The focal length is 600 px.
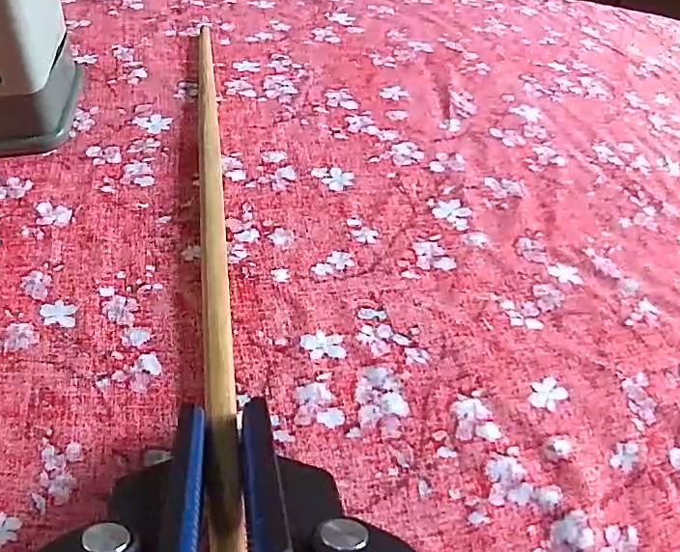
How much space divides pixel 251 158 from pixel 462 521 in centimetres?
12.7

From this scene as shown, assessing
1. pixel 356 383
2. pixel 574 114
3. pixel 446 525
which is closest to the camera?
pixel 446 525

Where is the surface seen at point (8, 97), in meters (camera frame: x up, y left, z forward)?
(0.060, 0.106, 0.167)

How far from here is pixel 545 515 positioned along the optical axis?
122mm

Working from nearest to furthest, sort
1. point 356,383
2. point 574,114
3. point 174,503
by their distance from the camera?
point 174,503
point 356,383
point 574,114

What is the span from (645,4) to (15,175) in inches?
70.31

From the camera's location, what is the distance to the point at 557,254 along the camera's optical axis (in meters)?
0.18

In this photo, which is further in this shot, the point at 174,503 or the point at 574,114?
the point at 574,114

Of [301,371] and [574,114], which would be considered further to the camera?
[574,114]

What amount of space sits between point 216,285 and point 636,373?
0.12 m

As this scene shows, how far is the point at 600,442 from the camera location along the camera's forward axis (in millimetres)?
135

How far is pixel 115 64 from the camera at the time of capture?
22.2 centimetres

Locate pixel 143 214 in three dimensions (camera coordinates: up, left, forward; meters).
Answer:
(0.018, 0.057, 0.168)

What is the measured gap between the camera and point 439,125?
0.21m

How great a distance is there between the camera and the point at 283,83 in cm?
22.0

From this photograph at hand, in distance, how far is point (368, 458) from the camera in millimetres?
128

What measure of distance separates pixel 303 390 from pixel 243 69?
0.14 metres

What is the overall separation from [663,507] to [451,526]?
0.06 m

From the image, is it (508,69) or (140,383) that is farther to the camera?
(508,69)

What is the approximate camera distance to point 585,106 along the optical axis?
236 millimetres

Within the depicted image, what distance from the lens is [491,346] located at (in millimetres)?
151

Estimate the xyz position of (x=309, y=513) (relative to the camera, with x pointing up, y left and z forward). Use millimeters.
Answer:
(-35, 4, 84)

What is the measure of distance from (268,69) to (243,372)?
0.14m
